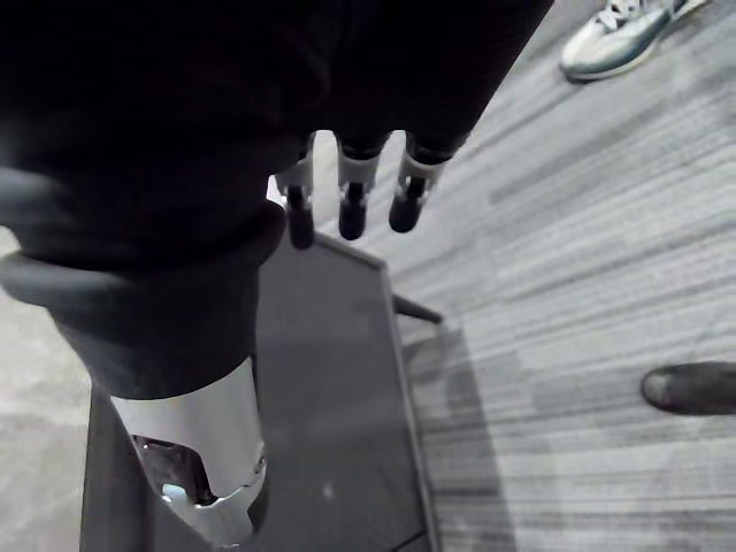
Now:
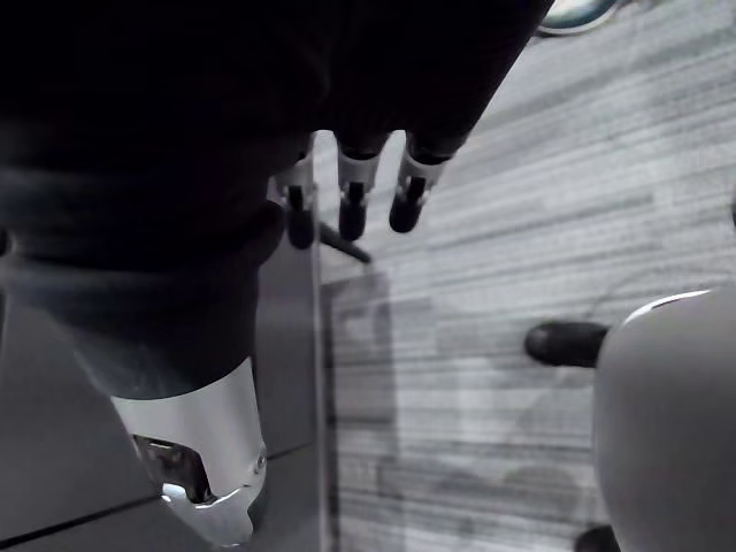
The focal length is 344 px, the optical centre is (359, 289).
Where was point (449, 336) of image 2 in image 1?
[546, 391]
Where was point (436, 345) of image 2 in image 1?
[534, 403]
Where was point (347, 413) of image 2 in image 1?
[444, 485]
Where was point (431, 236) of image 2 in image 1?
[504, 288]
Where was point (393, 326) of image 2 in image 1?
[480, 385]
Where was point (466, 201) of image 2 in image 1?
[537, 248]
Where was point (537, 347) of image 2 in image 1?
[658, 396]
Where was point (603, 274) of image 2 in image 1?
[715, 306]
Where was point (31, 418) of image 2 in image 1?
[179, 529]
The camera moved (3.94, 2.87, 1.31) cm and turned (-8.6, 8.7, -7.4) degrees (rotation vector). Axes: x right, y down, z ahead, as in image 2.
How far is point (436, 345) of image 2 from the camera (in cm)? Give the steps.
Same point in image 1: (534, 403)
Lens distortion: small
Without the rotation = (534, 403) rotated by (8.6, -8.7, 7.4) degrees = (456, 359)
Shift in x = 456 − 436 = 20 px
Pixels from centre = 456 − 359 = 97 px
Depth = (focal length × move right − pixels from centre × move ahead) ÷ shift = (344 × 3.94 − 97 × 1.31) ÷ 20 = (1355.36 − 127.07) ÷ 20 = 1228.29 ÷ 20 = 61.4 cm
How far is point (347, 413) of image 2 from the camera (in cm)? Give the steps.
Same point in image 1: (444, 485)
Lens distortion: small
Without the rotation = (444, 485) rotated by (8.6, -8.7, 7.4) degrees = (366, 424)
Shift in x = 366 − 347 = 19 px
Pixels from centre = 366 − 359 = 7 px
Depth = (focal length × move right − pixels from centre × move ahead) ÷ shift = (344 × 3.94 − 7 × 1.31) ÷ 19 = (1355.36 − 9.17) ÷ 19 = 1346.19 ÷ 19 = 70.9 cm
